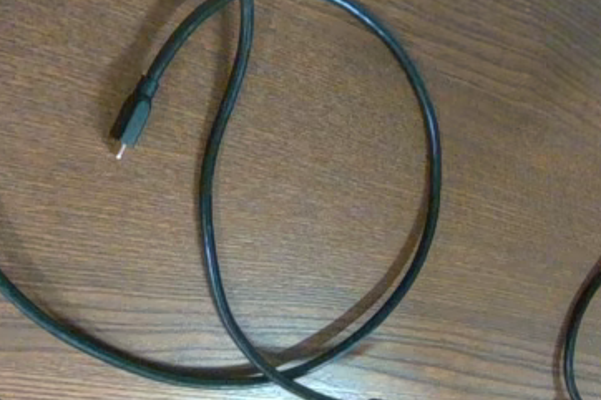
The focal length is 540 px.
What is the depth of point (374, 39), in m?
0.255
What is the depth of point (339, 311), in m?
0.277
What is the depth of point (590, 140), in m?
0.316
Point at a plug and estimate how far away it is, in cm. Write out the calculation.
Position in the image: (135, 113)
Edges: (120, 143), (151, 80)
Size in the image = √((151 − 120)² + (143 − 80)²) = 70 px
Actual size ≈ 2.8 cm
Distance = focal length × actual size ÷ size in the image = 540 × 2.8 ÷ 70 = 21.6 cm
